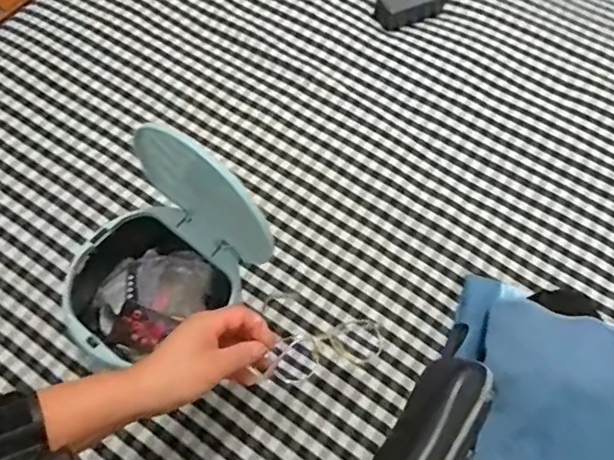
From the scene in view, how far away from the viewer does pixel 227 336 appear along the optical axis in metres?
0.480

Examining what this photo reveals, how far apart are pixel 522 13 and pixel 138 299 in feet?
2.714

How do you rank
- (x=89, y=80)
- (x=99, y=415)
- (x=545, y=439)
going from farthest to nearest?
(x=89, y=80) → (x=545, y=439) → (x=99, y=415)

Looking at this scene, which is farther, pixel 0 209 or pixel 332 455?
pixel 0 209

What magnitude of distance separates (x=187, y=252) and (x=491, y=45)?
0.634 m

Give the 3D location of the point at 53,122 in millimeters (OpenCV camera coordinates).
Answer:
(-385, -166, 766)

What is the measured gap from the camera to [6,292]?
66.7 cm

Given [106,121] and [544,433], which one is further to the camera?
[106,121]

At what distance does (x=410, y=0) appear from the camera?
0.840m

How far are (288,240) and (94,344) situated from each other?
0.897 feet

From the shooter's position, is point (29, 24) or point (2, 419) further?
point (29, 24)

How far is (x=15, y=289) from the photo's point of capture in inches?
26.25

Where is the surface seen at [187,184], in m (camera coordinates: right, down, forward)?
(-0.143, -0.056, 0.607)

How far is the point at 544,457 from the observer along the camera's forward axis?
0.505 meters

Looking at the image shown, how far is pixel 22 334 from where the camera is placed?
652 millimetres

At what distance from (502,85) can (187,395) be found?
2.271 ft

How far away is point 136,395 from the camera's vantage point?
426mm

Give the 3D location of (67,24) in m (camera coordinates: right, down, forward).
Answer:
(-0.413, -0.358, 0.849)

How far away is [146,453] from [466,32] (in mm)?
818

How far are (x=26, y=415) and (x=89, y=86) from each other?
56.7 centimetres

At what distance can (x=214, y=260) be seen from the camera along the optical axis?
0.594m

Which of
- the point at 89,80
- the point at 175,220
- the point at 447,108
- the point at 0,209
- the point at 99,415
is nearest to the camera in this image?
the point at 447,108

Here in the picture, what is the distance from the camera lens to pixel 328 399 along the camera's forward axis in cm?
62.5
